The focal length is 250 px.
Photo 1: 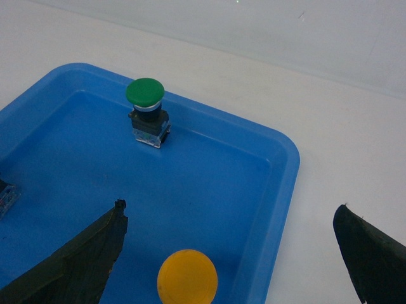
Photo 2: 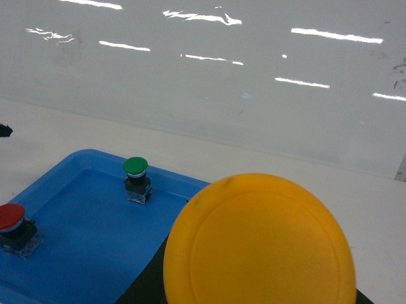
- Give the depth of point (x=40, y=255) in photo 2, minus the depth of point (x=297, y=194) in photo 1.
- 0.061 m
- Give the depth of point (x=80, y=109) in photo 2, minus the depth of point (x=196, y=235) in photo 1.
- 0.419 m
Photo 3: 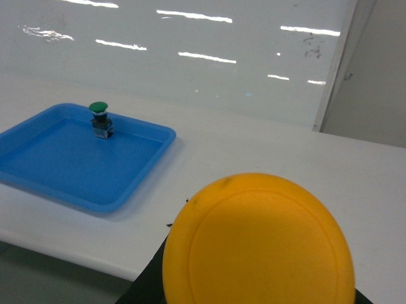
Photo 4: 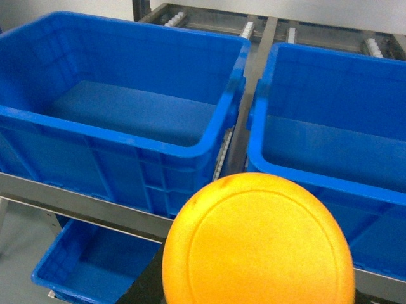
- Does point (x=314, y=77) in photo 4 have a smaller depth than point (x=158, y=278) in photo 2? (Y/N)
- N
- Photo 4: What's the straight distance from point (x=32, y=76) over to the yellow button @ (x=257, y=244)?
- ~0.606 m
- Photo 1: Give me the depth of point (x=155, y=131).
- ~0.273 m
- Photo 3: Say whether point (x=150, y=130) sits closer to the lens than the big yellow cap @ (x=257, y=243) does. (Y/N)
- N
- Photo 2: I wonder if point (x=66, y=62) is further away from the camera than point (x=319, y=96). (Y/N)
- Y
